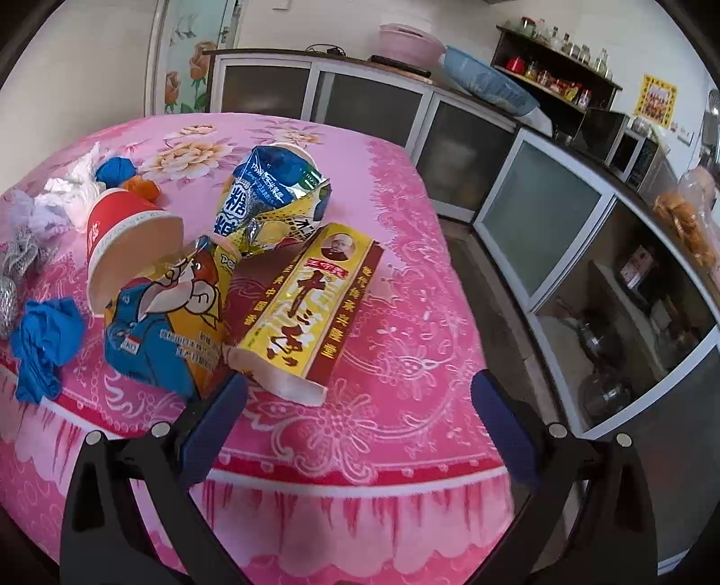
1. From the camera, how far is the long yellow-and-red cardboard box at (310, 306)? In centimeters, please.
14.2 cm
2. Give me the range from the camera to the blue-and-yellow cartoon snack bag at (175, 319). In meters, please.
0.102 m
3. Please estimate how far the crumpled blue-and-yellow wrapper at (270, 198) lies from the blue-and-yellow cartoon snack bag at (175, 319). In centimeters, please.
8.4 cm
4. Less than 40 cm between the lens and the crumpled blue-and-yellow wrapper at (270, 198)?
yes
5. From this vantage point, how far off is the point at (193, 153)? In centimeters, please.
31.6 cm
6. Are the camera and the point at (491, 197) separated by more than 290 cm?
no
